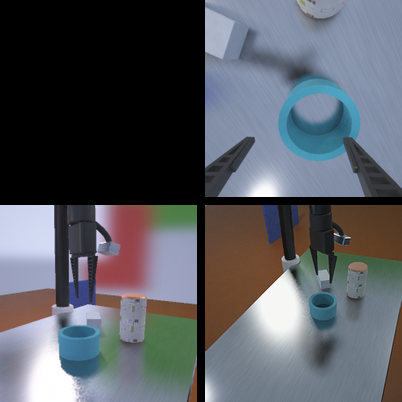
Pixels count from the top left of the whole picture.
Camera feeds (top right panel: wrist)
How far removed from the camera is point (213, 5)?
20.3 centimetres

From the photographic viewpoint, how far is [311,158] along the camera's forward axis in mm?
199

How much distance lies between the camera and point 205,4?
0.203 m

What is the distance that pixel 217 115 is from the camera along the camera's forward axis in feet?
0.788

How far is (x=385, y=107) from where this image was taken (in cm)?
22.9

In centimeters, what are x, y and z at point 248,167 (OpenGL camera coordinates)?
(-8.7, -11.0, -26.2)

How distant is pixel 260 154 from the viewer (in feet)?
0.836

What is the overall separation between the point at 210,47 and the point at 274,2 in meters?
0.092

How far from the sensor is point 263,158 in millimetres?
257

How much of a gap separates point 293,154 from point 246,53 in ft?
0.531

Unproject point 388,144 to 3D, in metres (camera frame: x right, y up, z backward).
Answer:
(0.130, -0.070, -0.244)

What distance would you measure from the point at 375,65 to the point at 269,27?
14.7cm

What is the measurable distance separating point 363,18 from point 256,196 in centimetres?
31.6

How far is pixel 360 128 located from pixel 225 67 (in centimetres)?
20.9

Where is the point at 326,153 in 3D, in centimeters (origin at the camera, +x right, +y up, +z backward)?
(2.8, -6.7, -19.7)

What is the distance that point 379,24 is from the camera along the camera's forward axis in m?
0.201

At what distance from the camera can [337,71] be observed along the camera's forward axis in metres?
0.218
